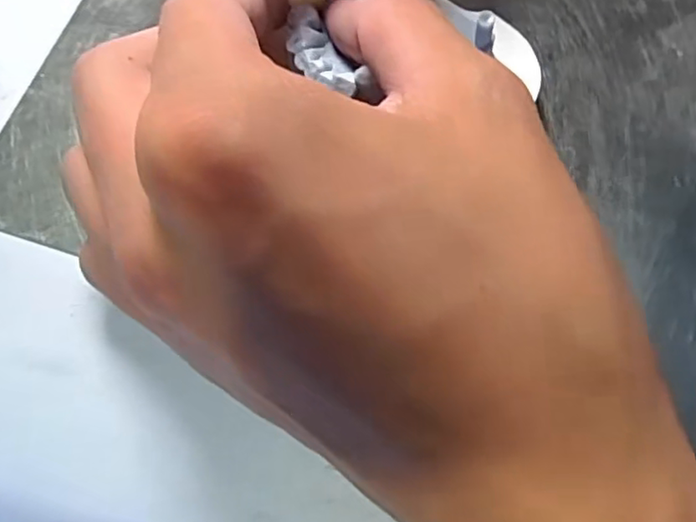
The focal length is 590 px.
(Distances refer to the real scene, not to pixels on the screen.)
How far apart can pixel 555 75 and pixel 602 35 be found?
23 millimetres

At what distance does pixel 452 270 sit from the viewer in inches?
3.52

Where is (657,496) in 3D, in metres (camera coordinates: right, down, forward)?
(0.047, 0.036, 0.089)

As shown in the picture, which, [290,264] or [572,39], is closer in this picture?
[290,264]

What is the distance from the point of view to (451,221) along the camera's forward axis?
91mm

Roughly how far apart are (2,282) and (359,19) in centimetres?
11.6

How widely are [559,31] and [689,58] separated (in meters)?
0.04

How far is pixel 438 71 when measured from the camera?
11.3cm

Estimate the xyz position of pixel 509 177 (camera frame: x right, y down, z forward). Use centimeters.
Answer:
(2.8, -1.4, 9.9)

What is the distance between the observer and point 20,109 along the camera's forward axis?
0.580ft

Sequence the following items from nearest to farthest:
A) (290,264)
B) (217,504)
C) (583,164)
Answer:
(290,264)
(217,504)
(583,164)

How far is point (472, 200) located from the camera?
3.72 inches

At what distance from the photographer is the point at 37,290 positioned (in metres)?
0.16

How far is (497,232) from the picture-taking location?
3.68 inches

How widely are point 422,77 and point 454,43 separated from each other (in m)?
0.01

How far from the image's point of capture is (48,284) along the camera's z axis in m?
0.16

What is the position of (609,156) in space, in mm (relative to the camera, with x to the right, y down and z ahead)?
(77, -31, 168)

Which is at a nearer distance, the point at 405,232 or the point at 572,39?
the point at 405,232

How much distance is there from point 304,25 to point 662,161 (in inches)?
4.29

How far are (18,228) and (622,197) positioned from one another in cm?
16.8

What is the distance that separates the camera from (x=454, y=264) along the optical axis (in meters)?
0.09

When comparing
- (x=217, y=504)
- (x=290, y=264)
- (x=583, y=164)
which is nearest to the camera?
(x=290, y=264)

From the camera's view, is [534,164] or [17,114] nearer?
[534,164]
